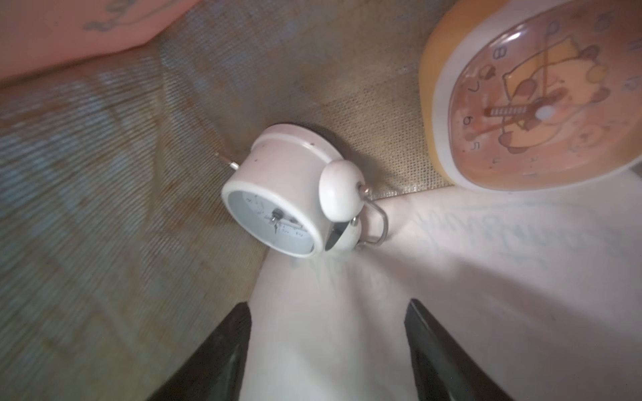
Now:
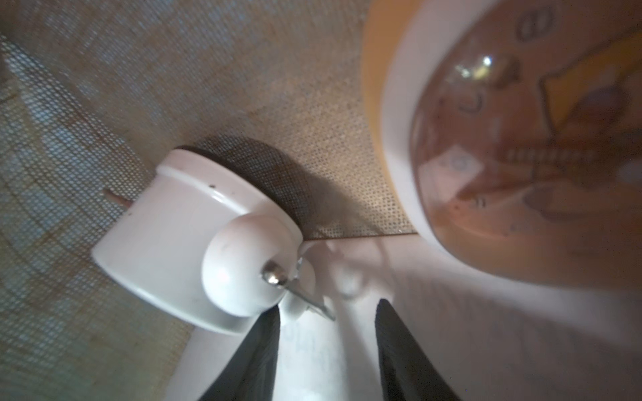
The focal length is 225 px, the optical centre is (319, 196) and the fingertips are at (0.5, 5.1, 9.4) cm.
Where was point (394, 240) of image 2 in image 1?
[414, 194]
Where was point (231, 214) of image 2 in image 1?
[323, 163]
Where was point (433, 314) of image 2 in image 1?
[447, 234]
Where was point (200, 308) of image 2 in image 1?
[312, 215]
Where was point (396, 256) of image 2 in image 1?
[418, 202]
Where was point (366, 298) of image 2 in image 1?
[400, 234]
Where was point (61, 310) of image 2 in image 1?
[183, 238]
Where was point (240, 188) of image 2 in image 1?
[328, 147]
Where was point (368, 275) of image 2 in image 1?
[399, 219]
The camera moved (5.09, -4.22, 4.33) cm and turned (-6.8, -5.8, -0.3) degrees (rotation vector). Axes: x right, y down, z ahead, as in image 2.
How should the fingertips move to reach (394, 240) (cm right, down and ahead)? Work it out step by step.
Same point in image 1: (414, 194)
Lens distortion: small
Corrected for the turn = (414, 194) rotated by (6.8, 5.8, 0.3) degrees = (443, 167)
Shift in y = 167 - 240 = -73 px
Pixels from centre = 167 - 196 = -29 px
Depth = (focal length * move down - pixels from centre * move ahead) / shift = (225 * (-4.22) - (-29) * 4.33) / (-73) = (-949.5 - (-125.57)) / (-73) = -823.93 / (-73) = 11.3 cm
Right of the camera = (x - centre x) * depth / focal length = (394 - 319) * 11.3 / 225 = 3.8 cm
Down from the camera = (y - centre y) * depth / focal length = (240 - 196) * 11.3 / 225 = 2.2 cm
Offset = (right, down, depth) - fingertips = (3.8, 2.2, 11.3) - (0.5, 5.1, 9.4) = (3.3, -2.9, 1.9) cm
Between the fingers? no
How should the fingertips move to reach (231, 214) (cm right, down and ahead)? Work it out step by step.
Same point in image 1: (323, 163)
Lens distortion: small
Corrected for the turn = (323, 163) rotated by (6.8, 5.8, 0.3) degrees = (347, 135)
Shift in x = 347 - 231 = 116 px
Pixels from centre = 347 - 319 = 28 px
Depth = (focal length * move right - pixels from centre * move ahead) / shift = (225 * 5.09 - 28 * 4.33) / 116 = (1145.25 - 121.24) / 116 = 1024.01 / 116 = 8.8 cm
Right of the camera = (x - centre x) * depth / focal length = (231 - 319) * 8.8 / 225 = -3.4 cm
Down from the camera = (y - centre y) * depth / focal length = (214 - 196) * 8.8 / 225 = 0.7 cm
Offset = (right, down, depth) - fingertips = (-3.4, 0.7, 8.8) - (0.5, 5.1, 9.4) = (-3.9, -4.4, -0.6) cm
Between the fingers? no
